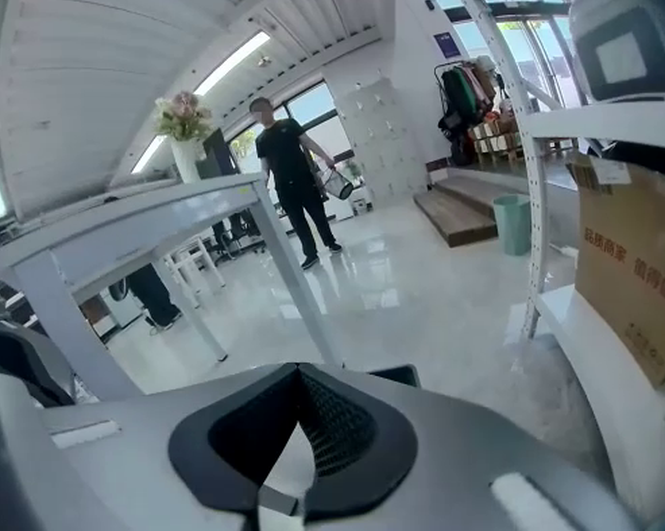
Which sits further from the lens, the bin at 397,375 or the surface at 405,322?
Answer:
the surface at 405,322
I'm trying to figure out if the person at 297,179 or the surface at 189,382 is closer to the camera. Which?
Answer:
the surface at 189,382
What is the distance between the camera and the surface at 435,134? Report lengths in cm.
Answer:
around 282.1 cm
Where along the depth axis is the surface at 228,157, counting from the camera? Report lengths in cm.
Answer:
around 44.9 cm
